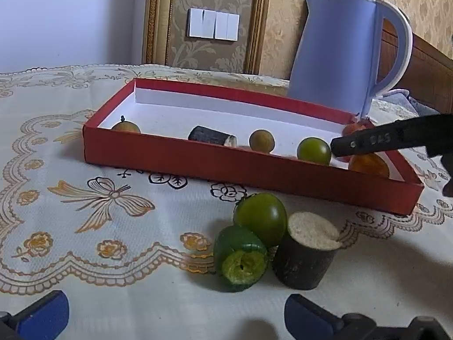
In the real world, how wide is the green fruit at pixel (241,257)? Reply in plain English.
Probably around 2.8 centimeters.
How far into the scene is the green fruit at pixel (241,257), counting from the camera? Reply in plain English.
Roughly 16.5 centimeters from the viewpoint.
